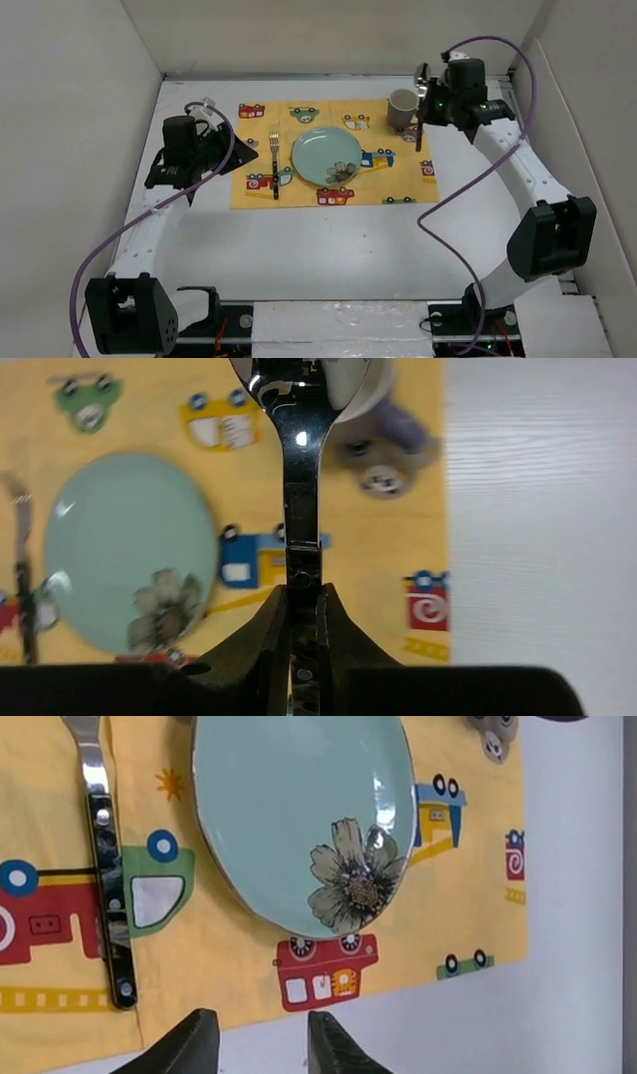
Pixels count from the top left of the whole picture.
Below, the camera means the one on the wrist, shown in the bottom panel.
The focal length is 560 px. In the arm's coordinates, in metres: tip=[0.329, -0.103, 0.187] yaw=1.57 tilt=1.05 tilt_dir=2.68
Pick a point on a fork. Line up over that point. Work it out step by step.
Fork: pixel (91, 794)
Where the gripper would land: (58, 992)
Gap right in the picture ≈ 0.014 m
Gap up in the picture ≈ 0.102 m
Picture right, in the arm's axes = (cos(yaw), sin(yaw)) = (cos(1.57), sin(1.57)) = (0.001, 1.000)
Picture up, in the arm's axes = (-sin(yaw), cos(yaw)) = (-1.000, 0.001)
Move = gap right · picture right + gap up · picture up = 0.014 · (0.001, 1.000) + 0.102 · (-1.000, 0.001) = (-0.102, 0.014) m
Target = tip + move = (0.329, -0.103) + (-0.102, 0.014) = (0.227, -0.089) m
Length of the move = √((-0.102)² + 0.014²) = 0.103 m
Lined up to begin with (within 0.02 m)? 0.103 ≥ 0.02, so no
